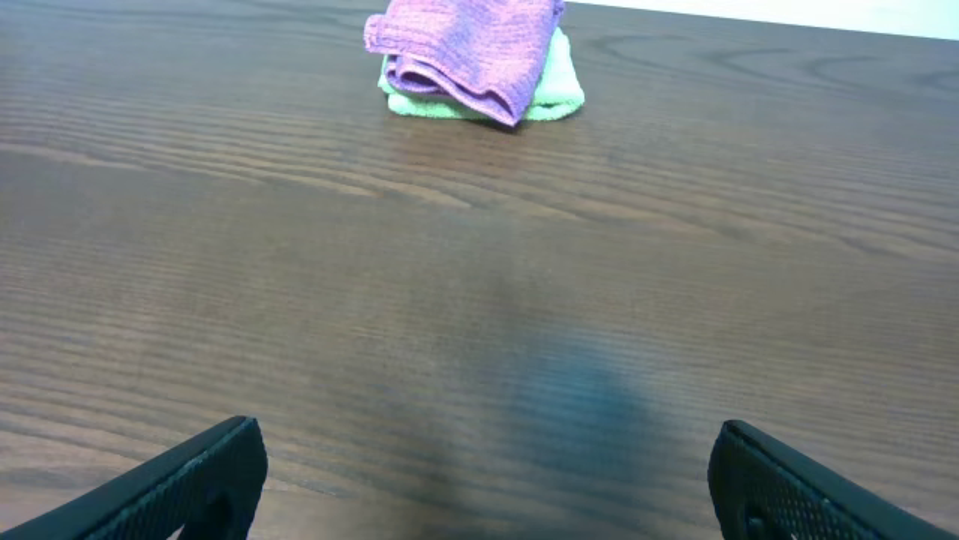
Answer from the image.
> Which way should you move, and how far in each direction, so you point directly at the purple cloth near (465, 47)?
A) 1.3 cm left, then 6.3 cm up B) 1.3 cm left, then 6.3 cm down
A)
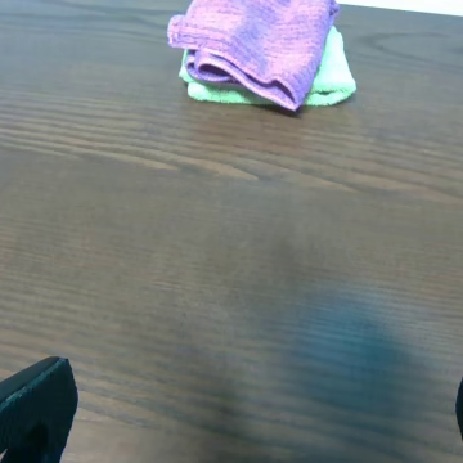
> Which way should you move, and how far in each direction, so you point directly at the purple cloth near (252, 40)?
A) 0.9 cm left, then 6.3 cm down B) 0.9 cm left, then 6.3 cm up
B)
